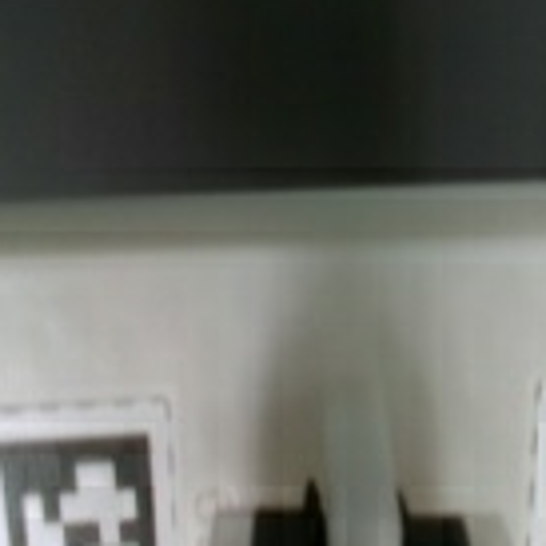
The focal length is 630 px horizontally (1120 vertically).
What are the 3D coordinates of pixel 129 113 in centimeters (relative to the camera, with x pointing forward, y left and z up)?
(14.6, 3.3, 2.1)

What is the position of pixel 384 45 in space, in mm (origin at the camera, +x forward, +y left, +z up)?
(140, -25, 29)

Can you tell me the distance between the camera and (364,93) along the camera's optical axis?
0.469 feet

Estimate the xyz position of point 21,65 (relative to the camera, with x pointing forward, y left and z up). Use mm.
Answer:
(144, 55, 26)

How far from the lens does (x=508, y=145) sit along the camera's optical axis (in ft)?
0.474

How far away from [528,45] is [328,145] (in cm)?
4.7

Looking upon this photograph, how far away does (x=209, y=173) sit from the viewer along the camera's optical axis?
0.489ft

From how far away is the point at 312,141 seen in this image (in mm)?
146

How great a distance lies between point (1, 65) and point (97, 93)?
21mm

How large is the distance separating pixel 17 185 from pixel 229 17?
54 mm

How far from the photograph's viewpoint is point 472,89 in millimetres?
142

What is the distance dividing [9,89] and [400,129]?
88 millimetres

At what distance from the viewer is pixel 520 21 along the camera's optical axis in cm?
13.8

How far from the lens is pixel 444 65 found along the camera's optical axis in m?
0.141

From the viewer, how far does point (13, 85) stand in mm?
145

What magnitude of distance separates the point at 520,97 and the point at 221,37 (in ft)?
0.227

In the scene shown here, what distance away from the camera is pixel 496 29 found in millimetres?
138
